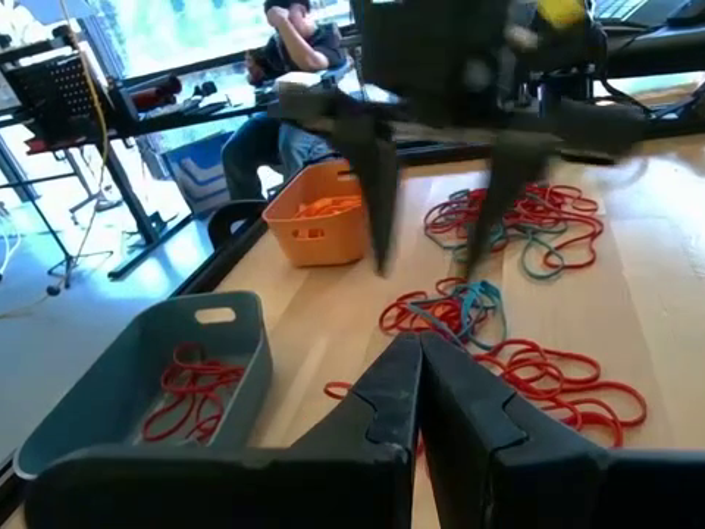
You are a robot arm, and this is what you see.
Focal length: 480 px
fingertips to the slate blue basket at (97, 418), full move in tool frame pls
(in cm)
left 19.3, down 14.1, forward 15.9
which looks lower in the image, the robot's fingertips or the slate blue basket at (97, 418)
the slate blue basket at (97, 418)
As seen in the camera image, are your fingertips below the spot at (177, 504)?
no
